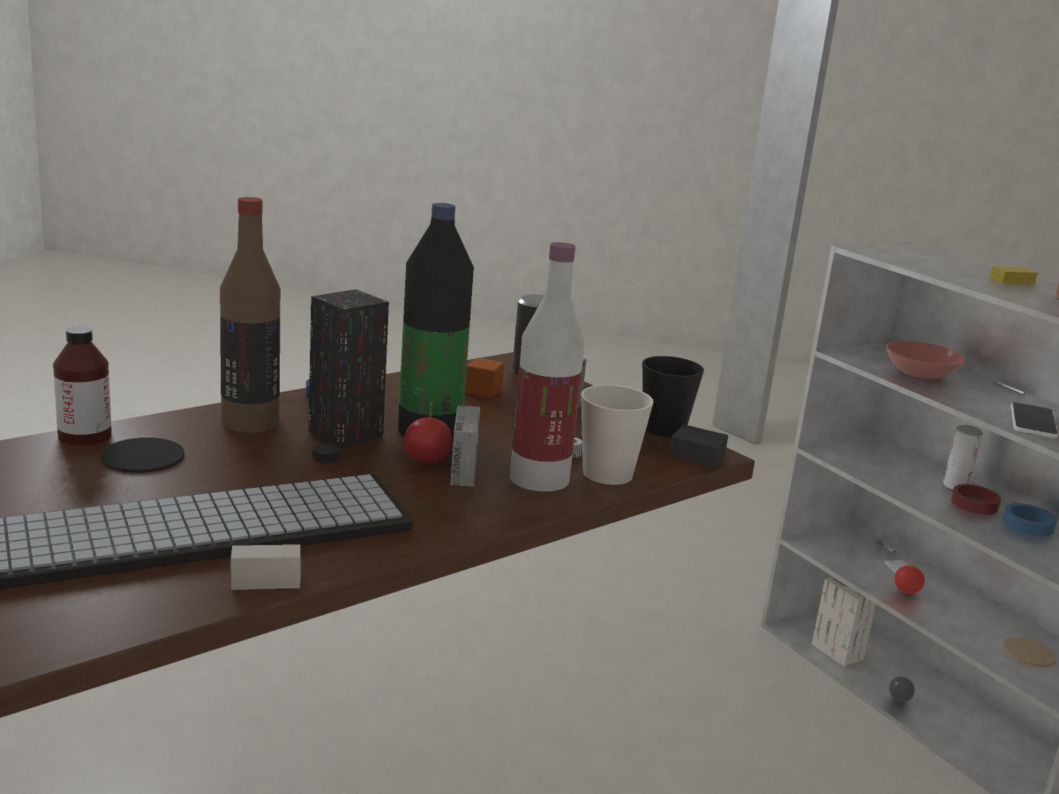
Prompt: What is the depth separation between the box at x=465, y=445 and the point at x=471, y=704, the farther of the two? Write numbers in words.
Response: Ninety-one centimetres.

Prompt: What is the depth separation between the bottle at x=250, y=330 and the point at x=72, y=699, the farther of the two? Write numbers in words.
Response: Seventy-five centimetres.

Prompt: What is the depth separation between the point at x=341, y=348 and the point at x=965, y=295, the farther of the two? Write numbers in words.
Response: Ninety-five centimetres.

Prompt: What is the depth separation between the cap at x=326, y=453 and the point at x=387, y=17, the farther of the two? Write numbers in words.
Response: Three hundred sixteen centimetres.

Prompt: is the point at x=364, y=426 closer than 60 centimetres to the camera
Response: No.

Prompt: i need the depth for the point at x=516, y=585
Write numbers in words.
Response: Two hundred seventy-one centimetres.

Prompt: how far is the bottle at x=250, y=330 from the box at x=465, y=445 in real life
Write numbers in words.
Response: Thirty-two centimetres.

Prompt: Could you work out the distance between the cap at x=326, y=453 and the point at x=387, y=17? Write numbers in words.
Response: Three hundred fifty-seven centimetres.

